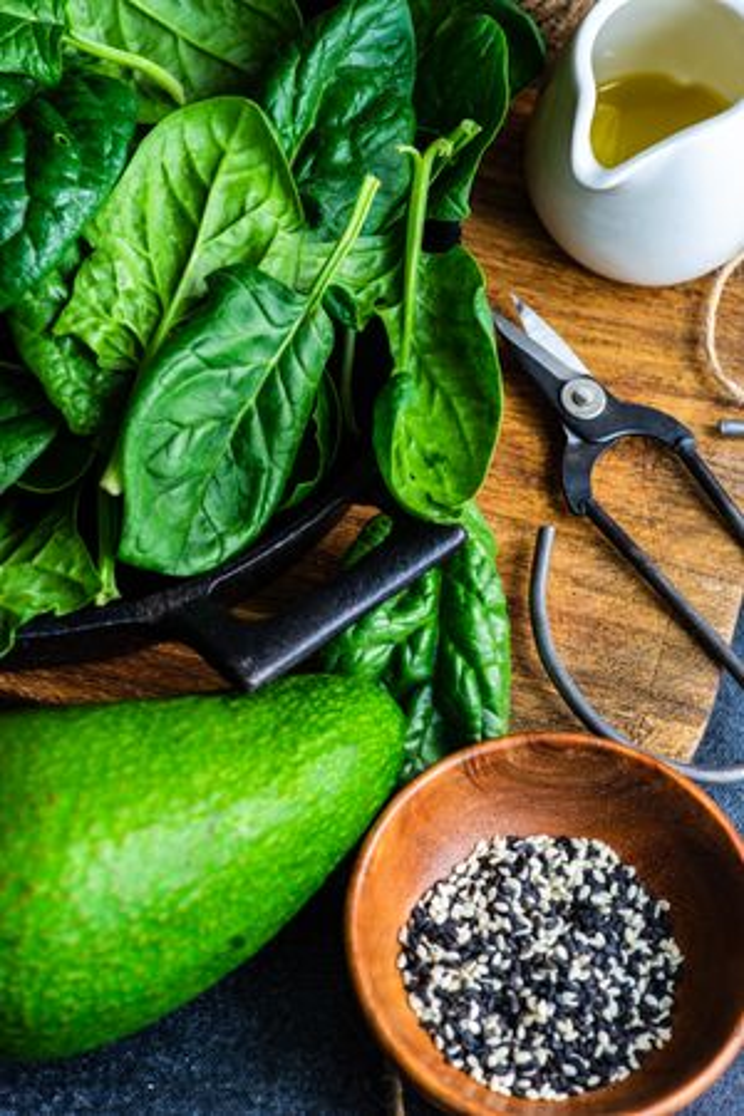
* **the scissor blade at pixel (x=534, y=353) grip opening:** 0.7 cm
* **the green leafy vegetable at pixel (x=224, y=417) actual length:** 10.1 cm
